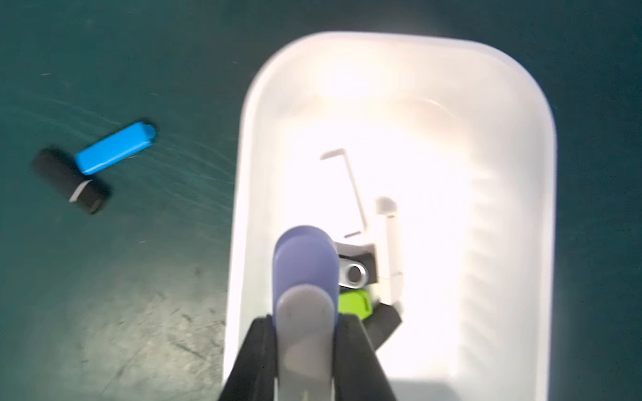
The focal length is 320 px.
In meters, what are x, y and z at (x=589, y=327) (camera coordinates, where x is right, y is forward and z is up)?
(0.193, 0.261, -0.083)

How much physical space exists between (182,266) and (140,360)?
70mm

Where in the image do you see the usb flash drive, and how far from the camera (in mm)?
[304,268], 84 mm

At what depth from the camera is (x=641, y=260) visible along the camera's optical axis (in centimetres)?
26.2

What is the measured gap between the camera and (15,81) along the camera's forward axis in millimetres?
208

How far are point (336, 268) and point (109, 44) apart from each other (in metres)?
0.242

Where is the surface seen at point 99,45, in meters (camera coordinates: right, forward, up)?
(-0.168, 0.213, 0.109)

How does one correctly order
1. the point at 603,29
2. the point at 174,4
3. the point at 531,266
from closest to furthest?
1. the point at 531,266
2. the point at 174,4
3. the point at 603,29

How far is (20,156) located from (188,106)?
0.428 feet

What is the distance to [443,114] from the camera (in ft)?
0.775

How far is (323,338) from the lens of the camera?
8.6 centimetres

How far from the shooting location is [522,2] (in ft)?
0.791

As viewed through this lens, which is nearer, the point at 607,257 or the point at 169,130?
the point at 169,130

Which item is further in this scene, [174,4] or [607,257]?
[607,257]

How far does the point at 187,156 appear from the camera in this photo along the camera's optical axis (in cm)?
22.5

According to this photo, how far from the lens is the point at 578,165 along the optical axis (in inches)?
9.95

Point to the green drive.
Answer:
[356, 302]

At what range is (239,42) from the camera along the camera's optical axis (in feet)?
0.731

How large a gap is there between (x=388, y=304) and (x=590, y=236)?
156 millimetres
